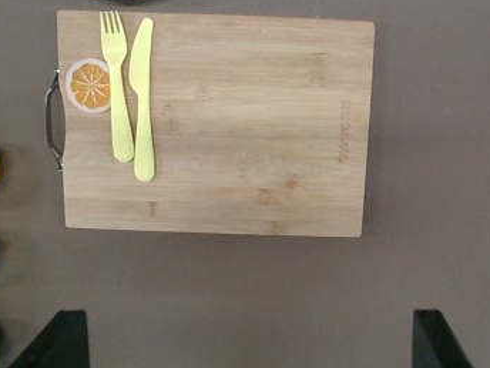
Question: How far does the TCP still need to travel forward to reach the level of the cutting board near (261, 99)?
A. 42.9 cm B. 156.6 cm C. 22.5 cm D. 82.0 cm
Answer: A.

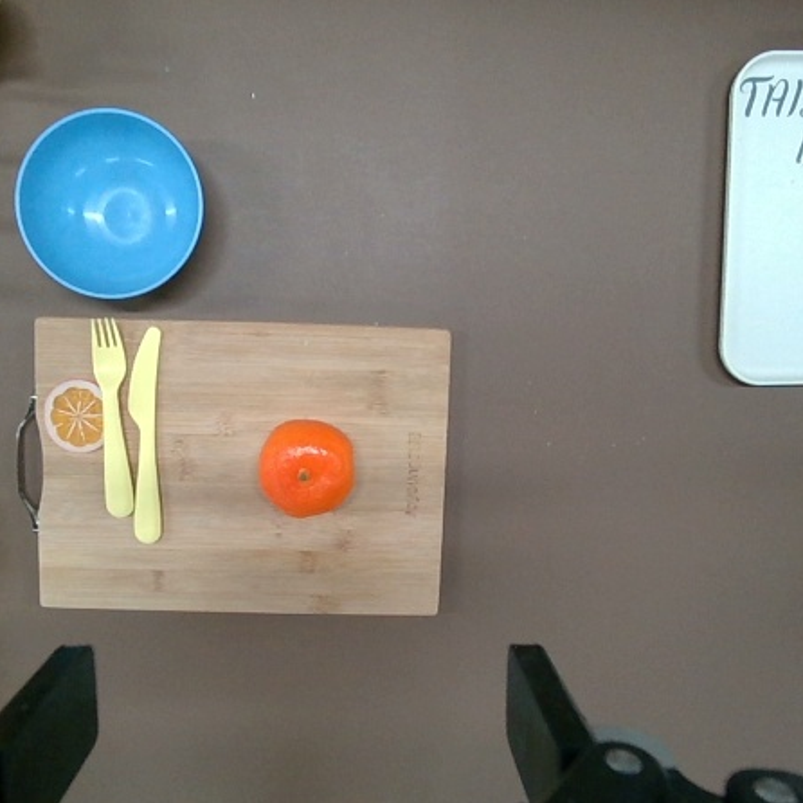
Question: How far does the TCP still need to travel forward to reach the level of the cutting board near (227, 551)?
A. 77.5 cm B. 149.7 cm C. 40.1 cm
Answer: C.

